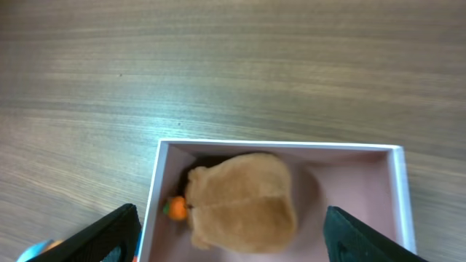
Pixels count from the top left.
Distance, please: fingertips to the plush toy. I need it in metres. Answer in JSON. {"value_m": 0.101}
